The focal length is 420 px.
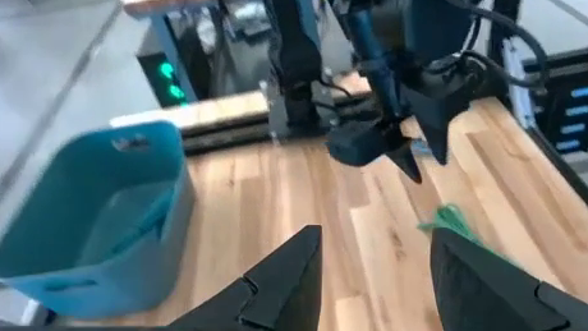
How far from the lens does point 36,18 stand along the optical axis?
4.814 meters

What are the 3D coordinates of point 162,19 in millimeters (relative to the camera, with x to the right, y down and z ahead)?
(-540, -609, 1827)

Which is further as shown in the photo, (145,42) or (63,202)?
(145,42)

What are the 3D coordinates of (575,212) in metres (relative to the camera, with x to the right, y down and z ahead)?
(0.385, 0.064, 0.519)

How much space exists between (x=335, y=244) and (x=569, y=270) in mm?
298

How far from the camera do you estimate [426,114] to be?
40.0 centimetres

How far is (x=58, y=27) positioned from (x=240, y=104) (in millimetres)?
4460

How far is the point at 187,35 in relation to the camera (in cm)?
213.4

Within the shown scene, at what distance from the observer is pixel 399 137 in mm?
429

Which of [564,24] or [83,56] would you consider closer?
[564,24]

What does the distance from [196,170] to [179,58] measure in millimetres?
1375

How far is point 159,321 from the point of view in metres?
0.539

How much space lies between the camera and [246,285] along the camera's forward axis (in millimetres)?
74

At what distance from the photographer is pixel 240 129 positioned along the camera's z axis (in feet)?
2.686

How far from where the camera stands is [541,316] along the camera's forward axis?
5.8cm

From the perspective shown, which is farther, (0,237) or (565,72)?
(565,72)

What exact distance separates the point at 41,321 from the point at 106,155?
261mm

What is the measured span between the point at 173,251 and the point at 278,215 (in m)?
0.158

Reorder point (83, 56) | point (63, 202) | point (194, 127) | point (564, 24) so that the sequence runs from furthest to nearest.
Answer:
point (83, 56) > point (564, 24) > point (194, 127) > point (63, 202)

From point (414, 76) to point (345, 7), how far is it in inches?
3.68

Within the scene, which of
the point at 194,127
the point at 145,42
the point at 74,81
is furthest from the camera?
the point at 74,81

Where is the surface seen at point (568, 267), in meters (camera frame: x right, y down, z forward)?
(0.335, 0.125, 0.463)

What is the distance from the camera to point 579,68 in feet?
2.413
